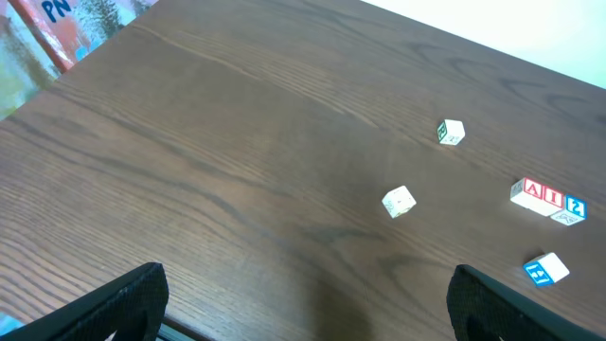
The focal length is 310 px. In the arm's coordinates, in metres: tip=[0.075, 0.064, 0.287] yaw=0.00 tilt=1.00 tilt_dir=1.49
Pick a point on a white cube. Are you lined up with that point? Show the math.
White cube: at (399, 202)
Where the gripper would land if it went straight down: (271, 332)
Offset right in the picture ≈ 0.164 m
Offset up in the picture ≈ 0.161 m
Picture right, in the arm's axes = (cos(yaw), sin(yaw)) = (cos(0.00), sin(0.00)) = (1.000, 0.000)
Picture up, in the arm's axes = (-sin(yaw), cos(yaw)) = (0.000, 1.000)
Move = offset right * picture right + offset up * picture up = 0.164 * (1.000, 0.000) + 0.161 * (0.000, 1.000) = (0.164, 0.161) m
New position = tip + move = (0.075, 0.064) + (0.164, 0.161) = (0.239, 0.225) m
Length of the move = sqrt(0.164^2 + 0.161^2) = 0.230 m
Lined up (within 0.02 m)? 0.230 >= 0.02, so no
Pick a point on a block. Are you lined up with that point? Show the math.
Block: at (545, 269)
Where the gripper would land if it went straight down: (271, 332)
Offset right in the picture ≈ 0.349 m
Offset up in the picture ≈ 0.075 m
Picture right, in the arm's axes = (cos(yaw), sin(yaw)) = (cos(0.00), sin(0.00)) = (1.000, 0.000)
Picture up, in the arm's axes = (-sin(yaw), cos(yaw)) = (0.000, 1.000)
Move = offset right * picture right + offset up * picture up = 0.349 * (1.000, 0.000) + 0.075 * (0.000, 1.000) = (0.349, 0.075) m
New position = tip + move = (0.075, 0.064) + (0.349, 0.075) = (0.424, 0.139) m
Length of the move = sqrt(0.349^2 + 0.075^2) = 0.357 m
Lined up (within 0.02 m)? 0.357 >= 0.02, so no
